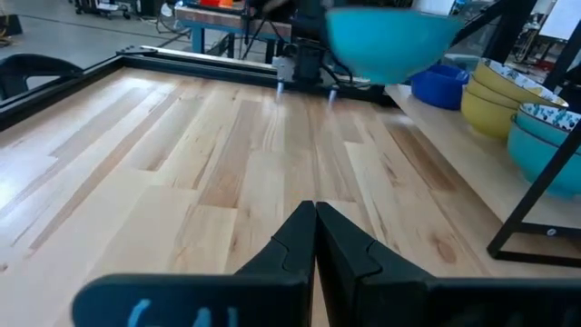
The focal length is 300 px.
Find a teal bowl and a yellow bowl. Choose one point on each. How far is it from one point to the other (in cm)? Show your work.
Teal bowl: at (531, 151), depth ≈ 27.9 cm
Yellow bowl: at (487, 114), depth ≈ 38.3 cm
Gap in the image plane ≈ 5.9 cm
Depth gap = 38.3 − 27.9 = 10.4 cm
Total distance = √(gap in the image plane² + depth gap²) = √(5.9² + 10.4²) = 12.0 cm
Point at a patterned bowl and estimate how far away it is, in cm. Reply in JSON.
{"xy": [547, 123], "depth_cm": 26.3}
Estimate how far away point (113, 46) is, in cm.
331.1
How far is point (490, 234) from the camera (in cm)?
30.3
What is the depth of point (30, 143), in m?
0.31
